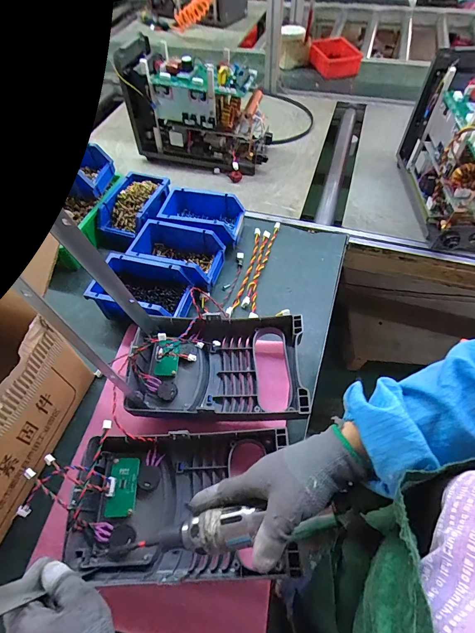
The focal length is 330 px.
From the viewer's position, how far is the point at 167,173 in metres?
0.84

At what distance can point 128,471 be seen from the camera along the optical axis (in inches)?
16.77

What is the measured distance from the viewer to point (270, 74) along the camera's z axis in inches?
39.41

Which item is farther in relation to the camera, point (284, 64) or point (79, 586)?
point (284, 64)

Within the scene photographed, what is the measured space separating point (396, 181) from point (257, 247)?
0.41m

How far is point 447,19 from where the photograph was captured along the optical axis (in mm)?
1157

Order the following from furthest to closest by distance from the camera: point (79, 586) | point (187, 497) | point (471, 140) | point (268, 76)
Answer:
point (268, 76), point (471, 140), point (187, 497), point (79, 586)

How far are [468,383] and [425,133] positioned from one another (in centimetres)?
68.6

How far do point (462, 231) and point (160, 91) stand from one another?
0.71 meters

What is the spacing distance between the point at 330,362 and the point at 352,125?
2.677 ft

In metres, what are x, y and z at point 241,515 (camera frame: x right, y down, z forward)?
(0.004, 0.192, 0.320)

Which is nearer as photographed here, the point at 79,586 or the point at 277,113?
the point at 79,586

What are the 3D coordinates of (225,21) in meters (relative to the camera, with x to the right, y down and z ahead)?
(-0.048, -1.205, 1.352)

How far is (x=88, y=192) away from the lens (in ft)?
2.20

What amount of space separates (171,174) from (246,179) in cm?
19.3

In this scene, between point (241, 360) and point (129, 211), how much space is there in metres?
0.39

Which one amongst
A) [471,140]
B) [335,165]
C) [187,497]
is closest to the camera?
[187,497]

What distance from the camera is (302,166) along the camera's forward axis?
2.853 ft

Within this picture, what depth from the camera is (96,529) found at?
15.44 inches

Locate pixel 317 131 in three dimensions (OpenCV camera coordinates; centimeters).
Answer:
(22.0, -51.0, 91.1)

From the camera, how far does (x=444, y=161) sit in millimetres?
652

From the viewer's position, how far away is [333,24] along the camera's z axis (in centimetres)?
131.9

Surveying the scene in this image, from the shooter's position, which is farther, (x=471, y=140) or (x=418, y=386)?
(x=471, y=140)
